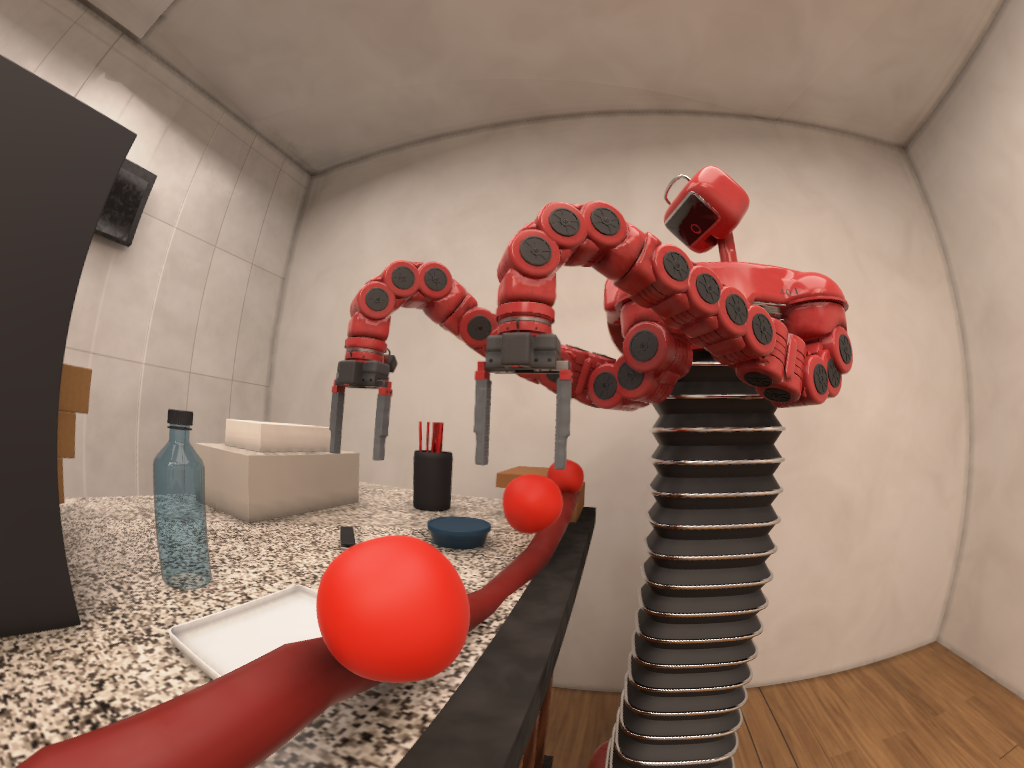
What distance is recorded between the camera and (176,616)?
0.223 meters

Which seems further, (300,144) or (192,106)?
(300,144)

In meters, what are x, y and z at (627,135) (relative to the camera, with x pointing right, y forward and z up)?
(0.617, 1.720, 1.329)

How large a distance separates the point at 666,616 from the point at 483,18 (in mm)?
2242

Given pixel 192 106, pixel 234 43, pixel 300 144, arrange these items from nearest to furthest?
pixel 234 43 → pixel 192 106 → pixel 300 144

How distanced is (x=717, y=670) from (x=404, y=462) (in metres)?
1.555

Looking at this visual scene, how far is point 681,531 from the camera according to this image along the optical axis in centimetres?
75.1

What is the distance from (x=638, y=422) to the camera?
60.87 inches

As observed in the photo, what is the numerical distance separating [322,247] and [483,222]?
1.093m

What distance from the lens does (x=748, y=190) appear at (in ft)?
4.981

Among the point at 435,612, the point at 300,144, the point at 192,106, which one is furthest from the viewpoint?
the point at 300,144

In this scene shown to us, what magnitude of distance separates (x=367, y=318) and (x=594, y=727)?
1.718 m

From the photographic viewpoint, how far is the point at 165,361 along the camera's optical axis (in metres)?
1.397

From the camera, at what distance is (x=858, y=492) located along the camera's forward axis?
1.216 metres

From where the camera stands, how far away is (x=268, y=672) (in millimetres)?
122

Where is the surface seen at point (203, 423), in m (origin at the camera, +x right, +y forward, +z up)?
(-1.672, 1.635, -0.214)

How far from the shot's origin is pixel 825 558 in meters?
1.220

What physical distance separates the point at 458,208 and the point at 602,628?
218.1 cm

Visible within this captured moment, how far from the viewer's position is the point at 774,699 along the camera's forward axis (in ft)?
3.475

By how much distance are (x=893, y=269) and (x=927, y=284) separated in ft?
0.923

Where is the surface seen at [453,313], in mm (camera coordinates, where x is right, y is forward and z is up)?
(-100, 651, 120)

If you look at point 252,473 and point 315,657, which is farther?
point 252,473

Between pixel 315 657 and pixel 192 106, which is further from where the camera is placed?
pixel 192 106
